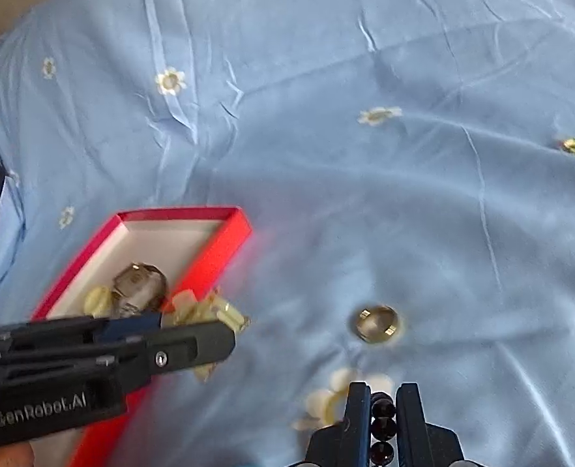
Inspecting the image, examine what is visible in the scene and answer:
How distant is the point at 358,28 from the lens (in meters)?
0.455

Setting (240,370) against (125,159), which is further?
(125,159)

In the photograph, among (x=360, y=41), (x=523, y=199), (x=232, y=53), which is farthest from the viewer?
(x=232, y=53)

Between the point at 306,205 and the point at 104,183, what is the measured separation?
461mm

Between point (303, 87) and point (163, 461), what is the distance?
1.431ft

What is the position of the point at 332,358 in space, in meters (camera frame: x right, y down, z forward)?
(0.023, 0.067, 0.209)

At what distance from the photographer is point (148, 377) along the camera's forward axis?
0.145 m

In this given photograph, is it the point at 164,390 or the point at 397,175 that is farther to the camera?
the point at 397,175

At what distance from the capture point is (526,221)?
0.198 meters

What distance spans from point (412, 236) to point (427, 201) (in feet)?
0.094

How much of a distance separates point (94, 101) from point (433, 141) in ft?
1.880

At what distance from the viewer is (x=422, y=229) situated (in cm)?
24.4

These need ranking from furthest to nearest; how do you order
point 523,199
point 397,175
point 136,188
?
point 136,188
point 397,175
point 523,199

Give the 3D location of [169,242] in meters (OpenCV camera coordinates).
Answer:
(-0.122, 0.007, 0.399)

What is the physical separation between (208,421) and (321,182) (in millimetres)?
202

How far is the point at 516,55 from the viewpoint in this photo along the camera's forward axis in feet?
1.141

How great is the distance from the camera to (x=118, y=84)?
0.583 m

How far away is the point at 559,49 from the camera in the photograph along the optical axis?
32.1cm

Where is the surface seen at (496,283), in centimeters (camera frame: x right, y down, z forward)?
(11.0, 2.5, 19.1)

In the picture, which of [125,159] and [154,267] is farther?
[125,159]

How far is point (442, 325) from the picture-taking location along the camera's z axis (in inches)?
7.49

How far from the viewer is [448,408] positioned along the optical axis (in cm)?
15.3

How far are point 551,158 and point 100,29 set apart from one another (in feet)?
2.193
